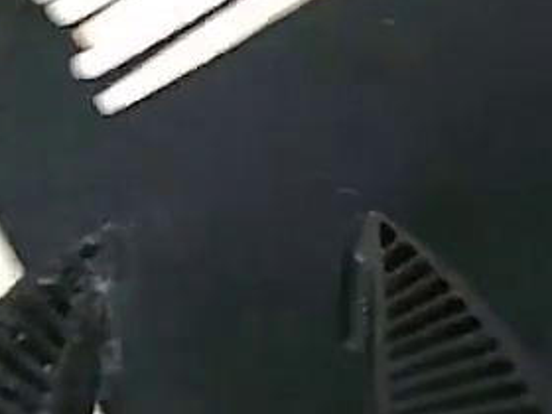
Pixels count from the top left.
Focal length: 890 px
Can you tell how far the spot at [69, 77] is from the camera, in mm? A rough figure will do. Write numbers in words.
one hundred eighty-nine millimetres
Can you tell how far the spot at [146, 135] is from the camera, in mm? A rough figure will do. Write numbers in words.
one hundred ninety-eight millimetres
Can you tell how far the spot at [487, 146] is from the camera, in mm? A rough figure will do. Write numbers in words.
two hundred eighteen millimetres
